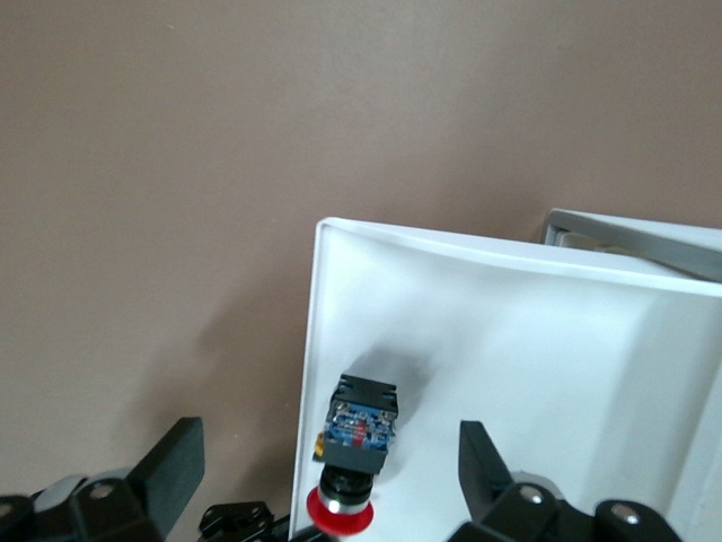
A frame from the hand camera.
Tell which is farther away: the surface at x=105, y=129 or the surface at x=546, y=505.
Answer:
The surface at x=105, y=129
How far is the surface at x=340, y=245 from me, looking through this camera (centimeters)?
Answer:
22.5 cm
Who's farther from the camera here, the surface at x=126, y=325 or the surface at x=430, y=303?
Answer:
The surface at x=126, y=325
